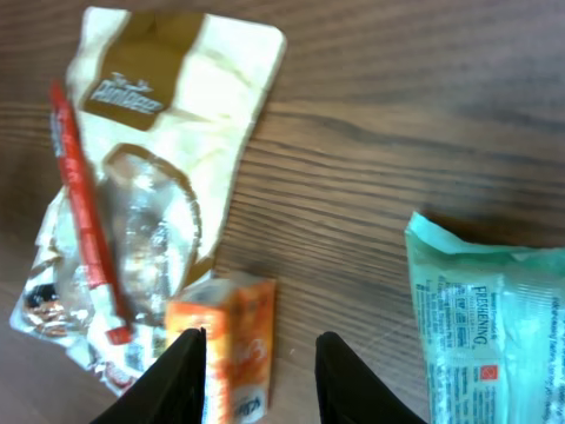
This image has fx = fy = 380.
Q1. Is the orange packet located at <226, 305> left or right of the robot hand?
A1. left

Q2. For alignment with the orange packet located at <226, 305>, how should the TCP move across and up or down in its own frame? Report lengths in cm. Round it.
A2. left: 2, down: 3

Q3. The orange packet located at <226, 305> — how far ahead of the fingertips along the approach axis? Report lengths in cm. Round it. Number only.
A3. 5

